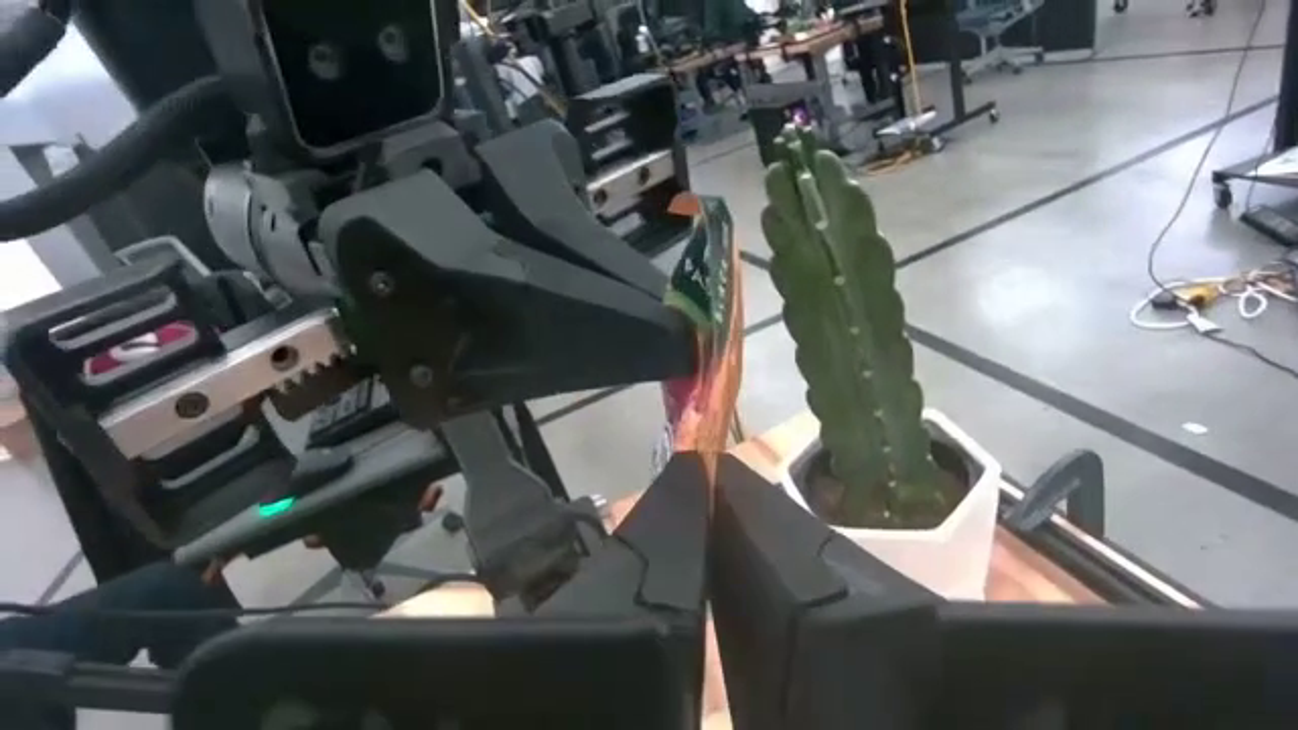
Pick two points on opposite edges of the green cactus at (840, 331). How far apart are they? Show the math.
True size ~ 6.4 cm
Endpoints: (796, 344), (903, 313)
Size in pixels = sqrt((903 - 796)**2 + (344 - 313)**2) = 111 px
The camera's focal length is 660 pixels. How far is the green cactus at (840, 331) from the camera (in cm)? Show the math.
Distance = focal length * true size / size in pixels = 660 * 6.4 / 111 = 38.1 cm
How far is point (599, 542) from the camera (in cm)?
54.2
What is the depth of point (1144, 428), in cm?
169.1
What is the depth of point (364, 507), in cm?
83.9
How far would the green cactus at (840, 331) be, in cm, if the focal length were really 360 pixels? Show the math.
Distance = focal length * true size / size in pixels = 360 * 6.4 / 111 = 20.8 cm
